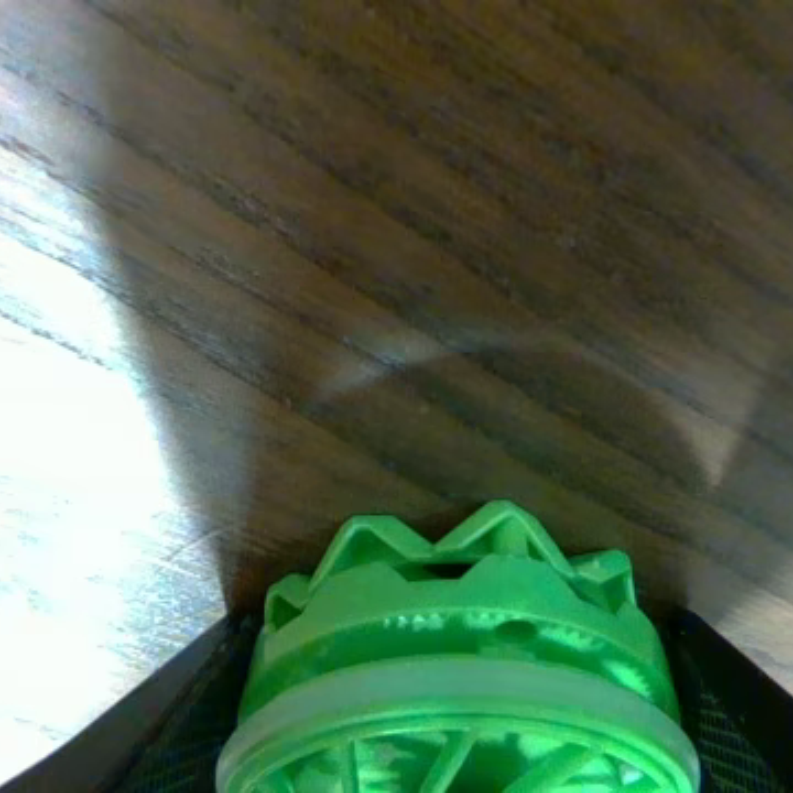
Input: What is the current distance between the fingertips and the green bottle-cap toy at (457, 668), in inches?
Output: 1.1 inches
